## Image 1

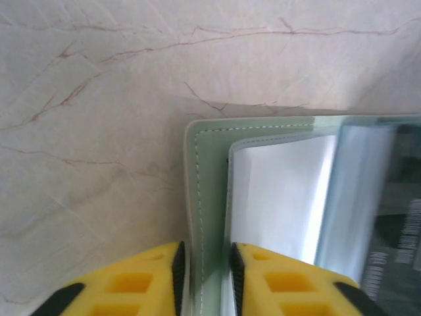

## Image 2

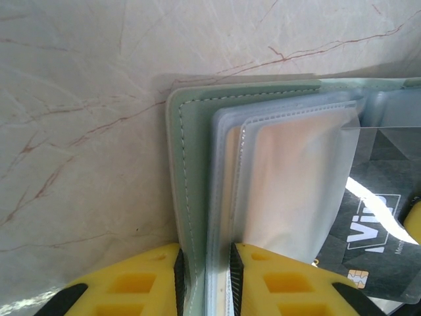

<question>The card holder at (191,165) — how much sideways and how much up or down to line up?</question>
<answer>Left: 0.006 m, up: 0.036 m</answer>
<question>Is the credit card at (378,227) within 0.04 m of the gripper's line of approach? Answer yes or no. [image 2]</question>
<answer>No</answer>
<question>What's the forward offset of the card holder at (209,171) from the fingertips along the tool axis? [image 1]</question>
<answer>~0.013 m</answer>
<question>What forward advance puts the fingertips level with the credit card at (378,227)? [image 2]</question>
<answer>~0.018 m</answer>
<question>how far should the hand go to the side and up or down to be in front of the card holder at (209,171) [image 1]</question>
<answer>Right: 0.000 m, up: 0.028 m</answer>
